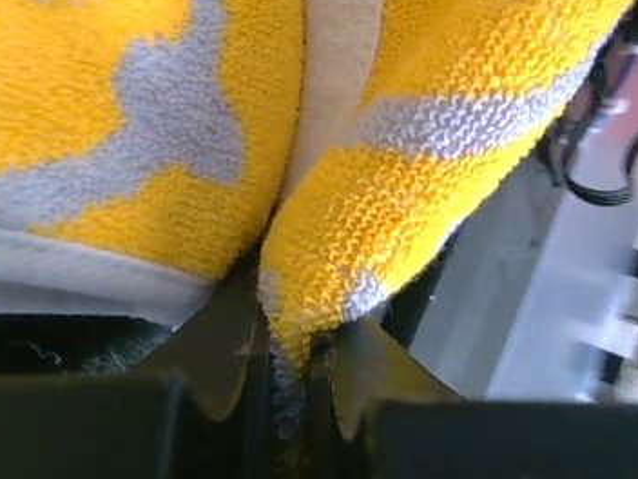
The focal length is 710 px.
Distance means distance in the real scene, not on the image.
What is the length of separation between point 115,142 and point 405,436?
70mm

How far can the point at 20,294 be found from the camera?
96 millimetres

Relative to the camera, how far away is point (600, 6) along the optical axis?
100 mm

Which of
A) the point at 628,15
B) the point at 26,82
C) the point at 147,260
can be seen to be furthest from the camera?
the point at 628,15

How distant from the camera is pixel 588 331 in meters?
0.589

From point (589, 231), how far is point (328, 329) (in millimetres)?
417

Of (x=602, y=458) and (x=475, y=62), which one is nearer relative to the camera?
(x=602, y=458)

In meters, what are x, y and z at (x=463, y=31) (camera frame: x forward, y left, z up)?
(0.098, -0.020, 0.029)

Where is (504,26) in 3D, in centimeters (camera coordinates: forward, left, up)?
(9.7, -2.6, 3.0)

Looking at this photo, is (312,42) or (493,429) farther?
(312,42)

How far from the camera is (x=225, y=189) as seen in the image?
11.5cm

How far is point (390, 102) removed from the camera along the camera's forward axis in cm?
10.0

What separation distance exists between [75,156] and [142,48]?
0.018m

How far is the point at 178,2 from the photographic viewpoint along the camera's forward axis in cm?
10.1

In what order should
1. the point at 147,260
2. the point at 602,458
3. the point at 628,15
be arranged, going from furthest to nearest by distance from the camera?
1. the point at 628,15
2. the point at 147,260
3. the point at 602,458

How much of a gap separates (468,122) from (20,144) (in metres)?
0.059

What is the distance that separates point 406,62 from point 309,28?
0.088 ft

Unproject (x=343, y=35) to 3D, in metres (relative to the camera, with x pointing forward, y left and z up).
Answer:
(0.120, -0.004, 0.035)

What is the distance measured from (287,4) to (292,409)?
6.7 centimetres

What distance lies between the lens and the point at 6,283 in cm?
9.4

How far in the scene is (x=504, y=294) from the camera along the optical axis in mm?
331

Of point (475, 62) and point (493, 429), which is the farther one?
point (475, 62)

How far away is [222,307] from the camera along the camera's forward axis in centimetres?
10.4
